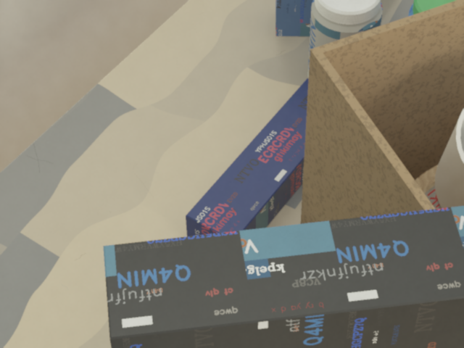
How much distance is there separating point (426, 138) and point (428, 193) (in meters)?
0.051

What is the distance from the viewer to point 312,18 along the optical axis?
1009 mm

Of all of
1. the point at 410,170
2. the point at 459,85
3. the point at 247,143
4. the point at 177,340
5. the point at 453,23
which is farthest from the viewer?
the point at 247,143

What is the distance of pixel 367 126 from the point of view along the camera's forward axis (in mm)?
746

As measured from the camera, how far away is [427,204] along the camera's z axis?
70.5cm

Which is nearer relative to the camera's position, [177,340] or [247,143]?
[177,340]

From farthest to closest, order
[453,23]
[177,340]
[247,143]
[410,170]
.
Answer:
[247,143] → [410,170] → [453,23] → [177,340]

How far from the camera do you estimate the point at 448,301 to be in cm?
56.6

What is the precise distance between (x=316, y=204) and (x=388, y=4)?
0.329 m

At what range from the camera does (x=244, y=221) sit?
0.930 meters

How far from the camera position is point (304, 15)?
1093 millimetres

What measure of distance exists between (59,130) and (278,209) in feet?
0.713

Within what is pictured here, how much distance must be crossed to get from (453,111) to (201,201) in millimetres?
214

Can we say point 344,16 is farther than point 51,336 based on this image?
Yes

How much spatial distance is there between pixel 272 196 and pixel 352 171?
0.537 ft

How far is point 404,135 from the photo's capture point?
0.904 meters

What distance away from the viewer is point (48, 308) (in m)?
0.921

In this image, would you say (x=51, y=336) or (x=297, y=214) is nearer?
(x=51, y=336)

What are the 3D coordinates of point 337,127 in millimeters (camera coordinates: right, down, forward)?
(72, -32, 793)

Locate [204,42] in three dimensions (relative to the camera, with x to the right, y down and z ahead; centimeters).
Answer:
(-2.7, -12.6, 111.2)

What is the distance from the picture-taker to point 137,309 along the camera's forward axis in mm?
563

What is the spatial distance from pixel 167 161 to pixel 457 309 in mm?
481

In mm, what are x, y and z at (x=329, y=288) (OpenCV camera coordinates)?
(48, 56, 570)
